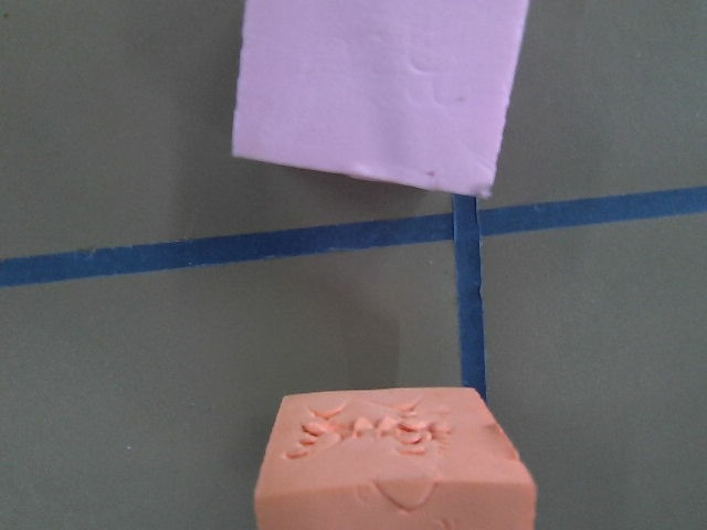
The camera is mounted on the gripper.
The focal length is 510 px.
| lens-to-point (x=475, y=303) distance | 193 mm. |
| camera distance difference point (x=261, y=385) vs point (x=450, y=183) | 70 mm. |
| sensor-to-point (x=345, y=380) distance | 195 mm. |
| point (x=107, y=340) camera range | 184 mm. |
| point (x=107, y=340) → point (x=420, y=34) length | 147 mm. |
| point-to-point distance point (x=261, y=385)–point (x=345, y=380) | 32 mm. |
| point (x=347, y=229)/point (x=420, y=34) closer to camera | Point (x=420, y=34). |
